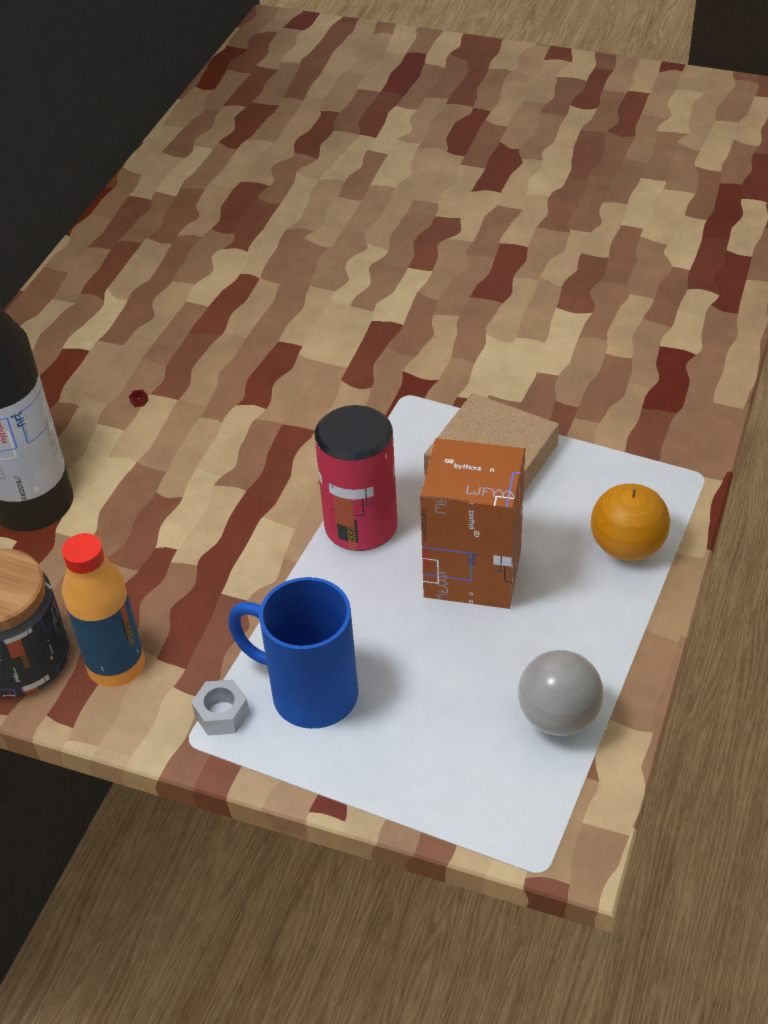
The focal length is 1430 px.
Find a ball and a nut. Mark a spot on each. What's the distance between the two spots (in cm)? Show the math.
Ball: pixel (560, 692), depth ~ 108.5 cm
Nut: pixel (219, 695), depth ~ 115.9 cm
Offset across the image ~ 26.7 cm
Depth offset = 115.9 - 108.5 = 7.4 cm
Total distance = sqrt(offset across the image**2 + depth offset**2) = sqrt(26.7**2 + 7.4**2) = 27.7 cm
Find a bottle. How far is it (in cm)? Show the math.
Pixel: (100, 613)
Opposite edges: (70, 618), (129, 601)
Size in the image = sqrt((129 - 70)**2 + (618 - 601)**2) = 61 px
Real size ~ 4.8 cm
Depth = focal length * real size / size in the image = 1430 * 4.8 / 61 = 112.5 cm
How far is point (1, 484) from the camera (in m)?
1.261
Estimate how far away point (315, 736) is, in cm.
113.9
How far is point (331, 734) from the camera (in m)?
1.140
